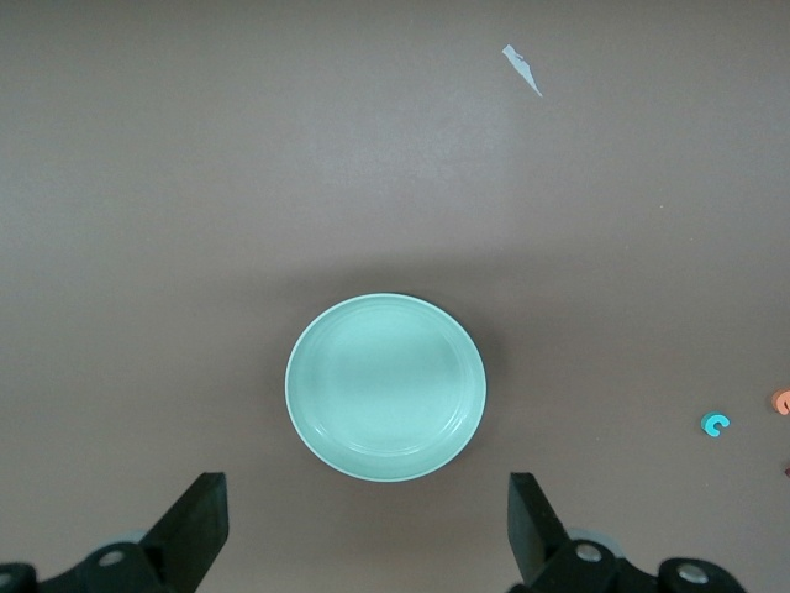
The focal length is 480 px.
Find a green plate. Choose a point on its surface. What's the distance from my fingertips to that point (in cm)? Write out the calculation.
Where the fingertips would meet: at (368, 483), depth ≈ 16.4 cm
Green plate: at (385, 376), depth ≈ 48.6 cm
Ahead = object depth − fingertip depth = 48.6 − 16.4 = 32.2 cm
Right of the fingertips ≈ -0.3 cm
Down from the fingertips ≈ 1.3 cm
Distance = √(ahead² + right² + down²) = √(32.2² + (-0.3)² + 1.3²) = 32.2 cm
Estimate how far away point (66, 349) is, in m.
0.488
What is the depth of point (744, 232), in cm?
45.8
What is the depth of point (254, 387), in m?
0.495
